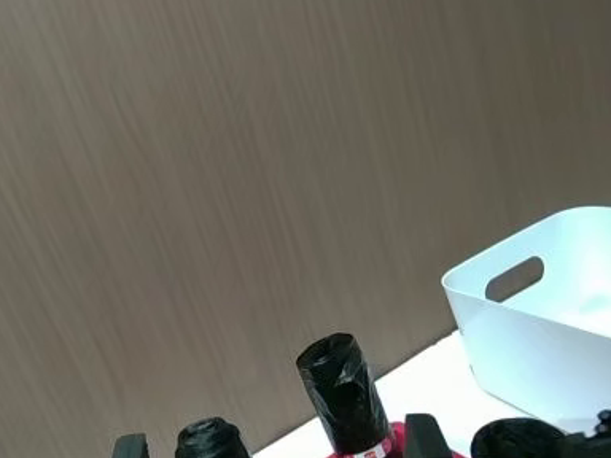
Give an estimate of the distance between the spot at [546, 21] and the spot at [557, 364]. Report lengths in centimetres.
42.1
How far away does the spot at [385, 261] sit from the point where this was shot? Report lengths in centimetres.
65.6
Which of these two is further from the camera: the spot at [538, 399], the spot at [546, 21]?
spot at [546, 21]
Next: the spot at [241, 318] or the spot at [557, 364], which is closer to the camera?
spot at [557, 364]
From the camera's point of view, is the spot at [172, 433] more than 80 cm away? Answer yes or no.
no
